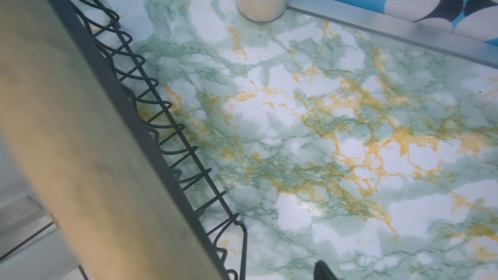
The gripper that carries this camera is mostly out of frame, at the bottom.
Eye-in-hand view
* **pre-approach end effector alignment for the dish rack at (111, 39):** 18 centimetres left, 11 centimetres up
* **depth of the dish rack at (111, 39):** 23 centimetres
